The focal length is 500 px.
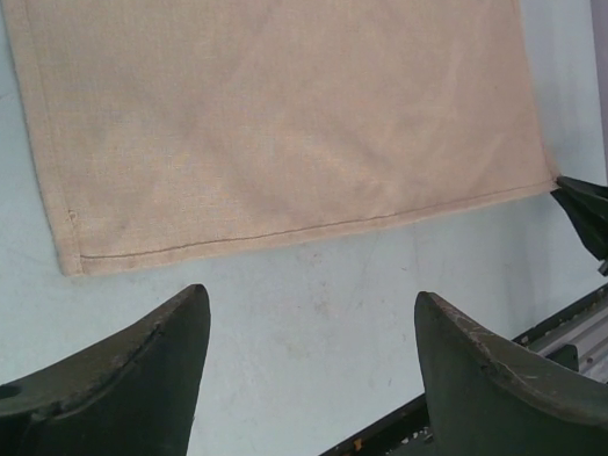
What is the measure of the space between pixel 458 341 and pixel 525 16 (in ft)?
1.888

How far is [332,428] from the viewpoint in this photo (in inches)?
14.60

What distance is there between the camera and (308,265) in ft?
1.188

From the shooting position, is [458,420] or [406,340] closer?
[458,420]

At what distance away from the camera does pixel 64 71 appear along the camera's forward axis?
26.6 cm

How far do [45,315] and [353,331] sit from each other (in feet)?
0.717

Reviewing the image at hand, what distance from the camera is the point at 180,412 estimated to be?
0.120 meters

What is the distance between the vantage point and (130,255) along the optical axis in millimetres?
283

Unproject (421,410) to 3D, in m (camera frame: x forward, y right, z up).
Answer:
(0.436, 0.105, -0.162)

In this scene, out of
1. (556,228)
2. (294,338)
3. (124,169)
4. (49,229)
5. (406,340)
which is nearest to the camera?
(49,229)

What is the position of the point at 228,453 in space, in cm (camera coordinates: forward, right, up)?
(31.7, -4.9, -14.5)

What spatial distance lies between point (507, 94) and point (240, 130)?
1.114 feet

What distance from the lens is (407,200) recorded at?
0.430 meters

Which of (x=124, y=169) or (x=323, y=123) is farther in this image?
(x=323, y=123)

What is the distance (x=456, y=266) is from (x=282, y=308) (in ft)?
0.670

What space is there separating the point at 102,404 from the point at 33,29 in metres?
0.245

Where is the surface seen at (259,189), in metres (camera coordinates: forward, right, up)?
(0.337, -0.030, 0.026)

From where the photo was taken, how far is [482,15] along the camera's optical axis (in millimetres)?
506

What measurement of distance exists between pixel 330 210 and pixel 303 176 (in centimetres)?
3.4

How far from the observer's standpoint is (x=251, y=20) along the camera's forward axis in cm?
33.8

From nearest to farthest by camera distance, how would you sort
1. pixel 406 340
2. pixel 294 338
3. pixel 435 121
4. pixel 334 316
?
1. pixel 294 338
2. pixel 334 316
3. pixel 406 340
4. pixel 435 121

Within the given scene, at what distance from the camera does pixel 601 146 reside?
2.250ft

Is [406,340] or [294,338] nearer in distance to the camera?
[294,338]
